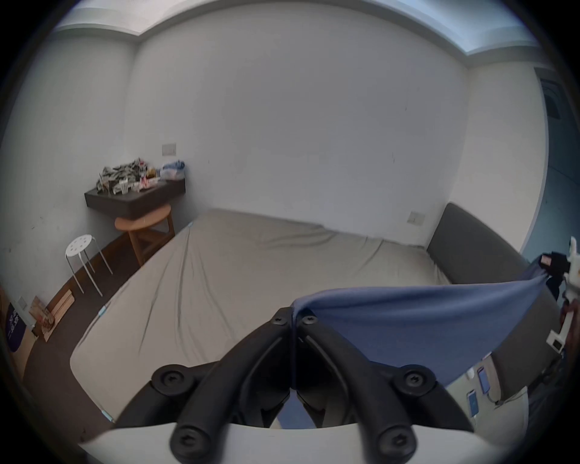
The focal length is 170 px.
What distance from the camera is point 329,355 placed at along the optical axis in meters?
0.060

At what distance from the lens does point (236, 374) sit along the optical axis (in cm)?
4.5

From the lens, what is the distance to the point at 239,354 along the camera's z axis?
5.7 centimetres

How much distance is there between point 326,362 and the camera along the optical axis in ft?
0.190

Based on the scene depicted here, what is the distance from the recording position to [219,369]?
0.046m

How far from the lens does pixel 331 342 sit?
0.068m

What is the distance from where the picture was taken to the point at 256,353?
0.060m
